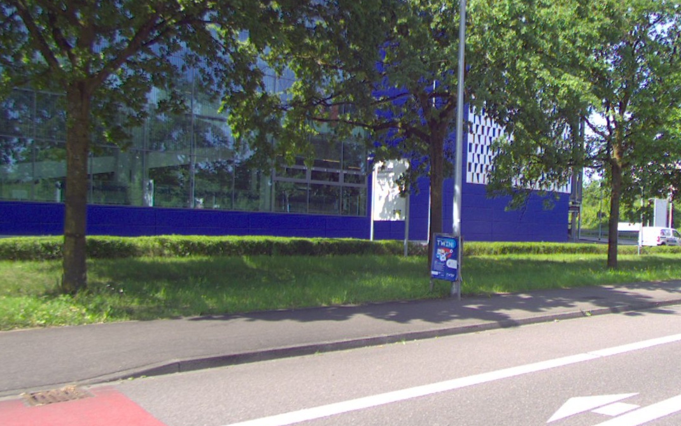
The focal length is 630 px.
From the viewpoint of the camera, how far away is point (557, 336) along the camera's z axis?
9202mm

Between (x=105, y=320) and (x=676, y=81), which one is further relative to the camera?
(x=676, y=81)

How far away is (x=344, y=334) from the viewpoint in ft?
28.1

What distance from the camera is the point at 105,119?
60.4ft

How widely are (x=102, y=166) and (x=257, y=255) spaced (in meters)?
30.1

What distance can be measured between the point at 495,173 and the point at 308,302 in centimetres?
1636

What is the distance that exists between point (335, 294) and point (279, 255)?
11.4 m

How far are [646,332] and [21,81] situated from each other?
40.3 ft

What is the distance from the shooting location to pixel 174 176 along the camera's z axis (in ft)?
179

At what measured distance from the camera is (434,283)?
13003 millimetres

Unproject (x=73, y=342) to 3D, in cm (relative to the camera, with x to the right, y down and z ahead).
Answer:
(-318, 150, 768)

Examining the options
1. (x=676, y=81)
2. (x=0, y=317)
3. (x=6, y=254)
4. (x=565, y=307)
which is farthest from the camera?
(x=676, y=81)

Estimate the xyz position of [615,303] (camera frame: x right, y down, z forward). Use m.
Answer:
(5.66, 1.79, 12.66)

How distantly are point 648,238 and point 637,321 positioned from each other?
3935cm

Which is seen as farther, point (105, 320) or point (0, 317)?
point (105, 320)

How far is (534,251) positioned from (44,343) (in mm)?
28321

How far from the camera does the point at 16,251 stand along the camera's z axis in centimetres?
1792

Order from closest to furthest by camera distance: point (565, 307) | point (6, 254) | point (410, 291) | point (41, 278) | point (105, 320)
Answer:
point (105, 320) < point (565, 307) < point (410, 291) < point (41, 278) < point (6, 254)

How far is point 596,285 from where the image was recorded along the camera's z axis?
1593 cm

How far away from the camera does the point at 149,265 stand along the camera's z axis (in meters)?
17.7

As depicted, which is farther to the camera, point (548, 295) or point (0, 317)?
point (548, 295)

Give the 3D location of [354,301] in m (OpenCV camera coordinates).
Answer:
(0.28, 1.57, 11.59)

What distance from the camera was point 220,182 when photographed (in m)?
56.4
